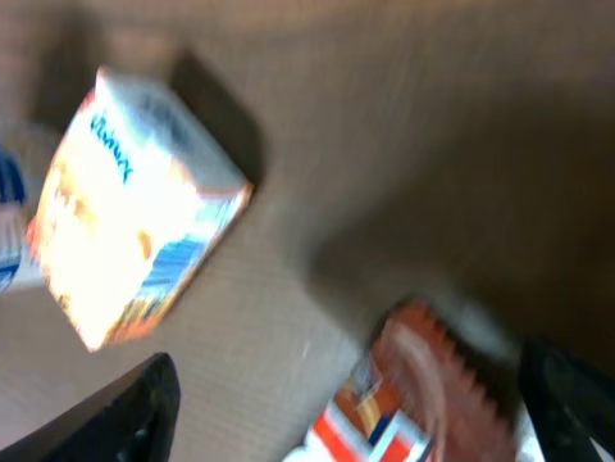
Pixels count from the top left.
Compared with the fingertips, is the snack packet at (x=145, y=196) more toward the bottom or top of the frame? Top.
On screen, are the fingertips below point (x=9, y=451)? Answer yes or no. No.
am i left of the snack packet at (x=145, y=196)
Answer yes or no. no
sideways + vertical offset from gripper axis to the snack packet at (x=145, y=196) 51 millimeters to the left and 34 millimeters up.
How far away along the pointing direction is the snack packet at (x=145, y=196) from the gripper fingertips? Approximately 29 millimeters.
